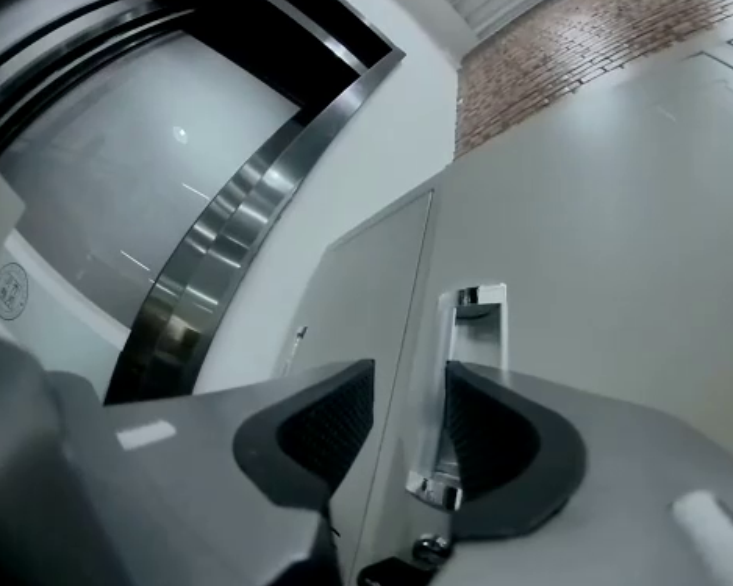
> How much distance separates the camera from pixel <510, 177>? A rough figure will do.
14 cm
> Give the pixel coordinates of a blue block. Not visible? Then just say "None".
None
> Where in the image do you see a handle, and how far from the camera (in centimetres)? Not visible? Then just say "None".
<479, 319>, 13 cm
